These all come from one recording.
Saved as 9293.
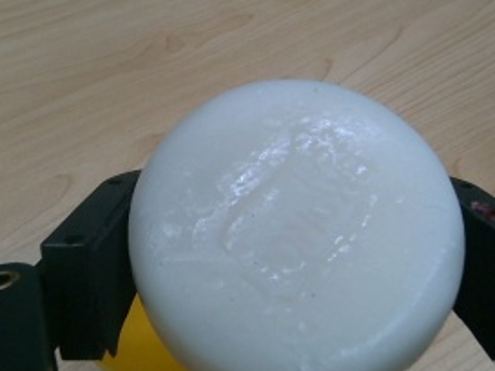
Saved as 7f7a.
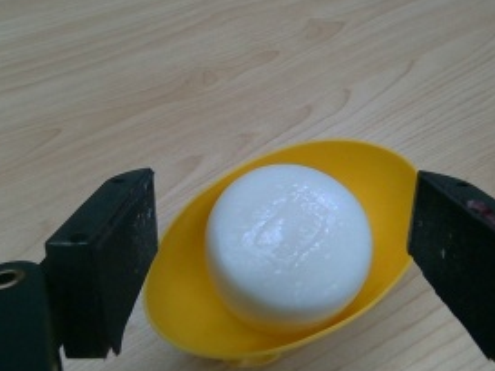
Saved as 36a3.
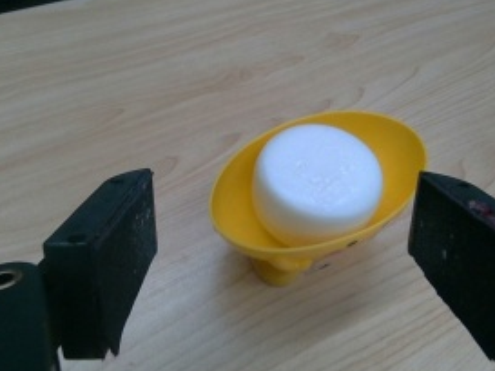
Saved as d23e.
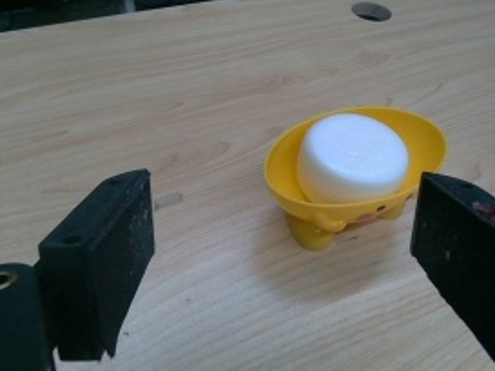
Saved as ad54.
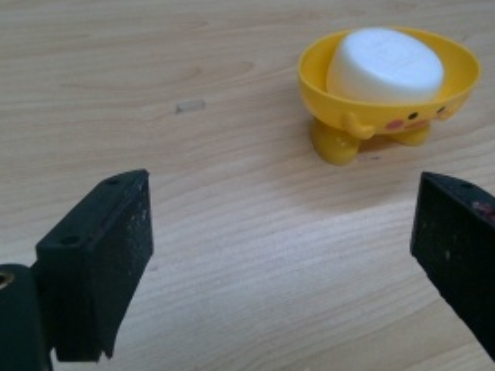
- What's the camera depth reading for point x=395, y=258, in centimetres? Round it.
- About 22 centimetres
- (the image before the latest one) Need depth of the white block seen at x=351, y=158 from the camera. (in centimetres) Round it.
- About 23 centimetres
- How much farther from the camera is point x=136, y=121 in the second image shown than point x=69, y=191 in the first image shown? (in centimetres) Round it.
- 6 centimetres
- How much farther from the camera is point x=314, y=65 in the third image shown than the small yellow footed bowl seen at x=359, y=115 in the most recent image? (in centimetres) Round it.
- 13 centimetres
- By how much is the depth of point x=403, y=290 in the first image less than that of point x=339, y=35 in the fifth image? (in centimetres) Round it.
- 18 centimetres
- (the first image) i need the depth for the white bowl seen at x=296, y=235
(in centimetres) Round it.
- About 7 centimetres
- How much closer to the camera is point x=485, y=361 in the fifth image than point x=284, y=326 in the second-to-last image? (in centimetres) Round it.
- 4 centimetres
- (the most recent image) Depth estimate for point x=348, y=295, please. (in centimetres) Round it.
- About 20 centimetres
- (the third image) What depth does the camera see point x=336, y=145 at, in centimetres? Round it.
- About 20 centimetres
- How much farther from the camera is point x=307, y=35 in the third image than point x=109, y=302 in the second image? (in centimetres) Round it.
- 30 centimetres
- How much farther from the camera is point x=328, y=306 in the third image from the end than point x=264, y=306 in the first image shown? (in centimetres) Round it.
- 15 centimetres
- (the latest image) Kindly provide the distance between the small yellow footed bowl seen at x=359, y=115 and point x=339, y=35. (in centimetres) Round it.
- About 7 centimetres
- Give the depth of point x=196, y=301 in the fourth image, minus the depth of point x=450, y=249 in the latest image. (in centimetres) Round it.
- 15 centimetres
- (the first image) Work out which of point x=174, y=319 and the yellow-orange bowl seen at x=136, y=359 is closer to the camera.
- Point x=174, y=319
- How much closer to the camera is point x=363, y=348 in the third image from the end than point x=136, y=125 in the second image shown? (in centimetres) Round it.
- 4 centimetres
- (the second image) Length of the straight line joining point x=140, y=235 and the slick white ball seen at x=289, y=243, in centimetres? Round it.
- About 7 centimetres
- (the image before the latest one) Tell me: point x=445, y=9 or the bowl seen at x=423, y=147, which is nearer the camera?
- The bowl seen at x=423, y=147
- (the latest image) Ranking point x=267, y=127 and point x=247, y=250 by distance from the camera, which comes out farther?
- Point x=267, y=127
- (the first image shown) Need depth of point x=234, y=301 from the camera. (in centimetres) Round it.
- About 7 centimetres
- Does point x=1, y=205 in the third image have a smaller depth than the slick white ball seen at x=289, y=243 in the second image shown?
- Nope
